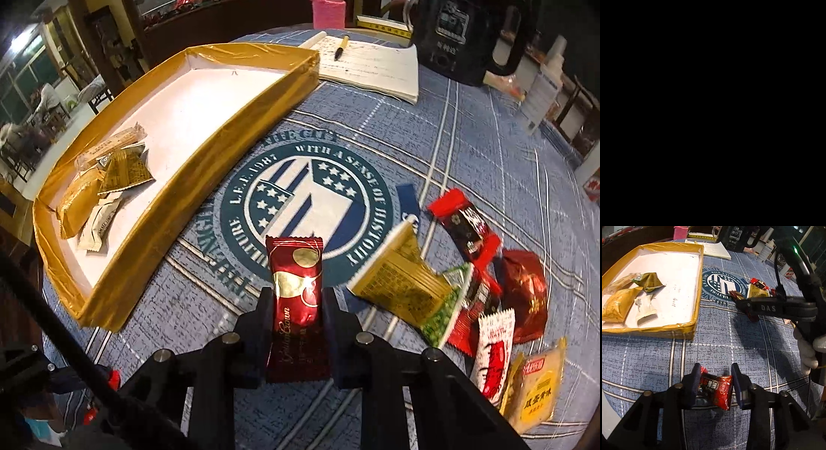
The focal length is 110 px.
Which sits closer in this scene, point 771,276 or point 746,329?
point 746,329

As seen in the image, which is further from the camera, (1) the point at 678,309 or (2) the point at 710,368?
(1) the point at 678,309

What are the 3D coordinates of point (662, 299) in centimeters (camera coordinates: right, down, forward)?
(-8.7, -6.5, 15.5)

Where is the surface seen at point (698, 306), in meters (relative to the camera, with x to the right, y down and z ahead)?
(-0.018, -0.036, 0.117)

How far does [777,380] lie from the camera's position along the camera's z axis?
0.502ft

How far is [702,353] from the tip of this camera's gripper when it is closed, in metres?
0.03

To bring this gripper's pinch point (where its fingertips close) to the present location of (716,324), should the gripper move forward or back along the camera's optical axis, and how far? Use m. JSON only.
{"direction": "forward", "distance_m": 0.035}

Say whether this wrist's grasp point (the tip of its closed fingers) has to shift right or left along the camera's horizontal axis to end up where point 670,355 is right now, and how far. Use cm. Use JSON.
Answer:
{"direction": "left", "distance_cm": 5.7}

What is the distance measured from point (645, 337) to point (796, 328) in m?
0.21

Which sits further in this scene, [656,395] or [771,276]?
[771,276]

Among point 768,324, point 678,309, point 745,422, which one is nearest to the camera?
point 745,422

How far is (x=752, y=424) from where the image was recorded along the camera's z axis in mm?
43

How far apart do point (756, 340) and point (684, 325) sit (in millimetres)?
126

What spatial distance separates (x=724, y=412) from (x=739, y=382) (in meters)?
0.06

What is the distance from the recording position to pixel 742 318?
187 millimetres

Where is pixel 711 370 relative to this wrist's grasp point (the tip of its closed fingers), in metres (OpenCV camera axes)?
(-0.005, 0.005, 0.003)

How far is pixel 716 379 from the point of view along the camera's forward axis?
4.15 inches

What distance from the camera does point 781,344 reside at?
192 mm

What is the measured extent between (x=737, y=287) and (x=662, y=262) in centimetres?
21.7

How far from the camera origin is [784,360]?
0.578 feet

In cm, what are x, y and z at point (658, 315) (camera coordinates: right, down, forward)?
(-8.3, -3.5, 14.2)

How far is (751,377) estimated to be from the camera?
0.14 meters

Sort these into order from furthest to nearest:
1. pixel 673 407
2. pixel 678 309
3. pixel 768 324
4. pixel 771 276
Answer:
1. pixel 771 276
2. pixel 768 324
3. pixel 678 309
4. pixel 673 407

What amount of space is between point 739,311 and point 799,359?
7.55 inches

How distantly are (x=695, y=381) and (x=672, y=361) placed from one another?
0.167 ft

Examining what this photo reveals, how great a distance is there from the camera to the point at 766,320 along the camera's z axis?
208 millimetres

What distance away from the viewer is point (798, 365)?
184 mm
